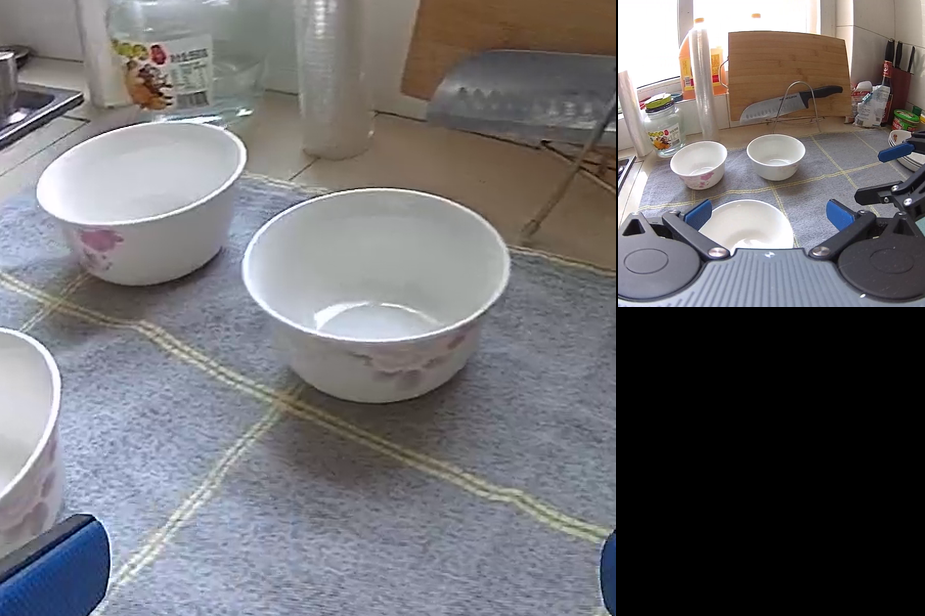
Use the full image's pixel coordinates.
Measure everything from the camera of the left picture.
The depth at pixel <132, 38> is 486 millimeters.
The depth at pixel <463, 538> is 261 millimeters.
The depth at the grey mat at <486, 469> is 284 millimeters.
The depth at pixel <521, 352> is 333 millimeters.
The depth at pixel <593, 422> is 296 millimeters.
